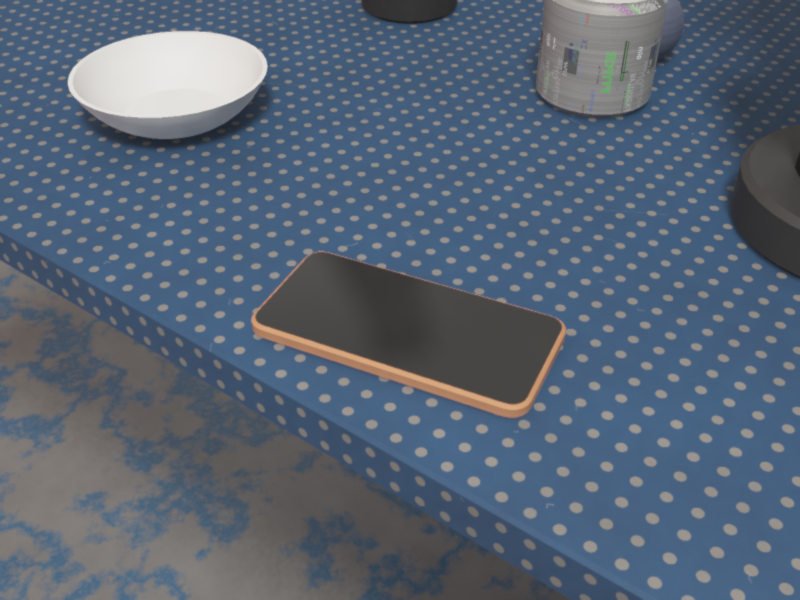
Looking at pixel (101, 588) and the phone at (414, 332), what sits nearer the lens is the phone at (414, 332).
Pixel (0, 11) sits 81.1 cm from the camera.
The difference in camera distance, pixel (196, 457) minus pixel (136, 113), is 74.3 cm.
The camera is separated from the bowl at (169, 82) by 68.9 cm.
